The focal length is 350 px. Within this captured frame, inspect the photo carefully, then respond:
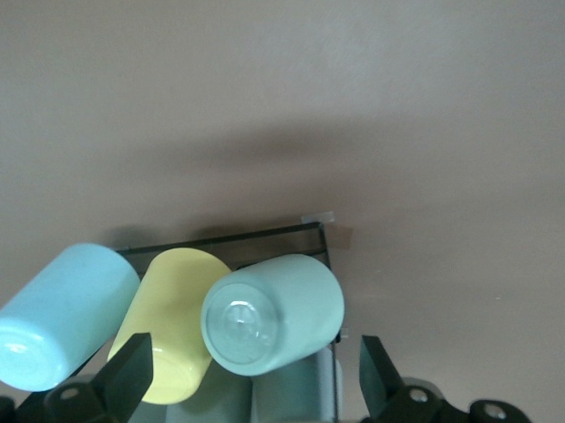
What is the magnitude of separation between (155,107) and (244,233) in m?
0.141

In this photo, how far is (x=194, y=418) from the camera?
0.229 m

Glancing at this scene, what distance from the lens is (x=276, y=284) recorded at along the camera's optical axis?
0.203 m

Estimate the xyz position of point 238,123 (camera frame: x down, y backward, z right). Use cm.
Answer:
(-7.8, -31.3, -3.9)

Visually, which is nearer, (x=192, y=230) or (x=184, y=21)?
(x=184, y=21)

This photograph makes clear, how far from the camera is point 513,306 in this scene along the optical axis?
345mm

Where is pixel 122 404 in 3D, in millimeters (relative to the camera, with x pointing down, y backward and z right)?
(67, -120, -55)

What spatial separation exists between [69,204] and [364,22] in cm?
32.2

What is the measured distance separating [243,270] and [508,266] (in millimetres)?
270

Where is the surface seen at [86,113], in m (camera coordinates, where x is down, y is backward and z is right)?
(-0.090, -0.322, -0.180)

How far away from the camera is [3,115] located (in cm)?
32.9

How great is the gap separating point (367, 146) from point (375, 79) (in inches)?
2.16

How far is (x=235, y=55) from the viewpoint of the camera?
295 mm

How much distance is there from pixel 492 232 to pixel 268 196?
21.1 cm

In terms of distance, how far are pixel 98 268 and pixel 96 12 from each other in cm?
21.3

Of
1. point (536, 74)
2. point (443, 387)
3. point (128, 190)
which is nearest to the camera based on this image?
point (536, 74)

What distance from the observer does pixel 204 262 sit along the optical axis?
0.255 metres

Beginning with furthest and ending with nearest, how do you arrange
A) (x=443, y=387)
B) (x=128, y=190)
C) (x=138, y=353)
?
(x=443, y=387) > (x=128, y=190) > (x=138, y=353)

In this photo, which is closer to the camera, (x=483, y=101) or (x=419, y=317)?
(x=483, y=101)

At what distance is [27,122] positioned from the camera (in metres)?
0.329

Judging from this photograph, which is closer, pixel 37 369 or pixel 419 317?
pixel 37 369

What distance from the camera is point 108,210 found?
351mm

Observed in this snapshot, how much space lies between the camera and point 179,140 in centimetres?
32.2
